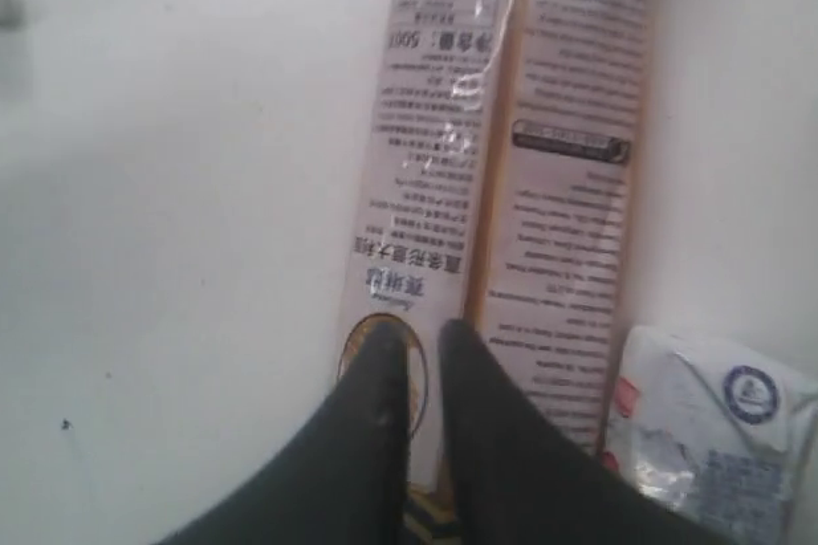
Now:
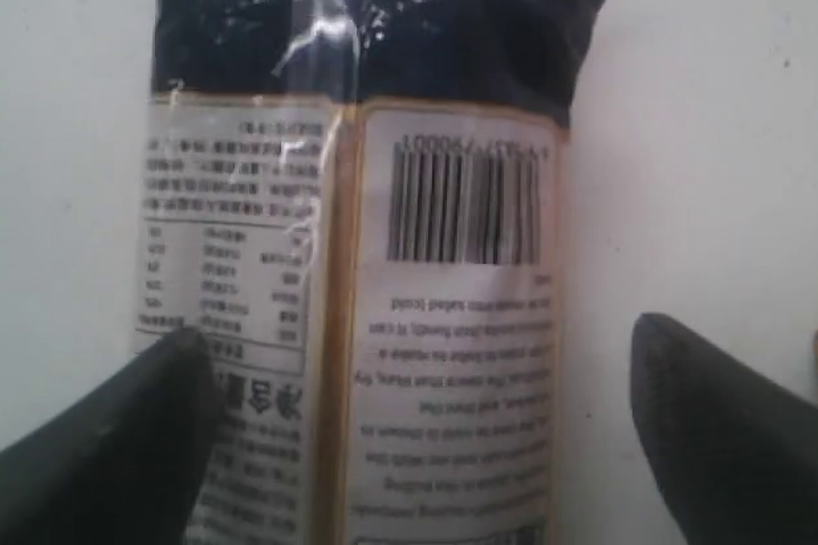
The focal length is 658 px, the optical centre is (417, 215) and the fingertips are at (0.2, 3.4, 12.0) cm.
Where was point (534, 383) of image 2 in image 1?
[628, 57]
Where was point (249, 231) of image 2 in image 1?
out of view
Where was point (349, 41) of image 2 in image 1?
out of view
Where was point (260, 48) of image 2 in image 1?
out of view
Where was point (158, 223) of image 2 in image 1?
out of view
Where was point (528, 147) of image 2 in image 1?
out of view
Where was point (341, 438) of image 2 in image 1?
[513, 63]
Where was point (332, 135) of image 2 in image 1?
out of view
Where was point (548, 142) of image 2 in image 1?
out of view
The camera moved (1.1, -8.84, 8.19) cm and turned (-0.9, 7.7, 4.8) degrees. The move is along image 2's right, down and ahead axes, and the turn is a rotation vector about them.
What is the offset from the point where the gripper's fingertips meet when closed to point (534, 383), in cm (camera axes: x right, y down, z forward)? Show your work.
Same point in image 1: (628, 57)
Lens distortion: small
Corrected for the turn = (628, 57) rotated by (0.9, -7.7, -4.8) degrees = (521, 38)
Disparity in y = 38 - 383 = -345 px
Pixels from centre = 38 - 215 = -177 px
Depth = (focal length * move down - pixels from centre * move ahead) / disparity = (658 * (-8.84) - (-177) * 8.19) / (-345) = (-5816.72 - (-1449.63)) / (-345) = -4367.09 / (-345) = 12.7 cm
Right of the camera = (x - centre x) * depth / focal length = (534 - 417) * 12.7 / 658 = 2.3 cm
Down from the camera = (y - centre y) * depth / focal length = (383 - 215) * 12.7 / 658 = 3.2 cm
From the fingertips = (right, down, depth) - fingertips = (2.3, 3.2, 12.7) - (0.2, 3.4, 12.0) = (2.1, -0.2, 0.7) cm
Between the fingers? maybe
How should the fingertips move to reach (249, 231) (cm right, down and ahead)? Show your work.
Same point in image 1: out of view, so can't triangulate
Depth: about 12.0 cm
Right of the camera = (x - centre x) * depth / focal length = (249 - 417) * 12.0 / 658 = -3.1 cm
Down from the camera = (y - centre y) * depth / focal length = (231 - 215) * 12.0 / 658 = 0.3 cm
From the fingertips = (right, down, depth) - fingertips = (-3.1, 0.3, 12.0) - (0.2, 3.4, 12.0) = (-3.3, -3.1, 0.0) cm
Between the fingers? no
